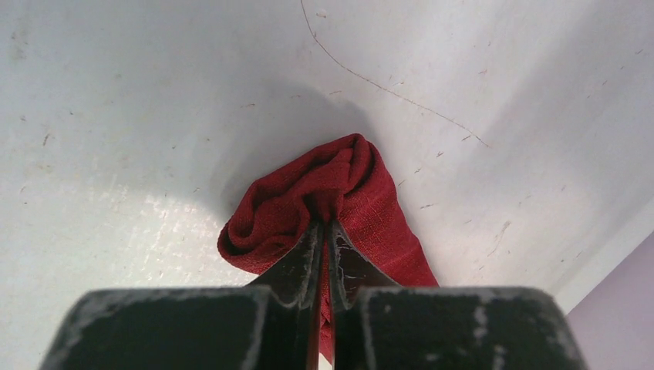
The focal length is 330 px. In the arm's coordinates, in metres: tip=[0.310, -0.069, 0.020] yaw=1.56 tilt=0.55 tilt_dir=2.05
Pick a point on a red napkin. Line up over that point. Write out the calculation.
Red napkin: at (335, 184)
Going straight down, the gripper lands at: (312, 209)
Error right in the image ≈ 0.003 m
Error up in the image ≈ 0.024 m
Image right, in the arm's axes = (cos(yaw), sin(yaw)) = (cos(1.56), sin(1.56)) = (0.011, 1.000)
Image up, in the arm's axes = (-sin(yaw), cos(yaw)) = (-1.000, 0.011)
Move = error right × image right + error up × image up = 0.003 × (0.011, 1.000) + 0.024 × (-1.000, 0.011) = (-0.024, 0.003) m
Target = tip + move = (0.310, -0.069) + (-0.024, 0.003) = (0.286, -0.066) m
Length of the move = √((-0.024)² + 0.003²) = 0.024 m
Lined up to begin with (within 0.02 m)? 0.024 ≥ 0.02, so no
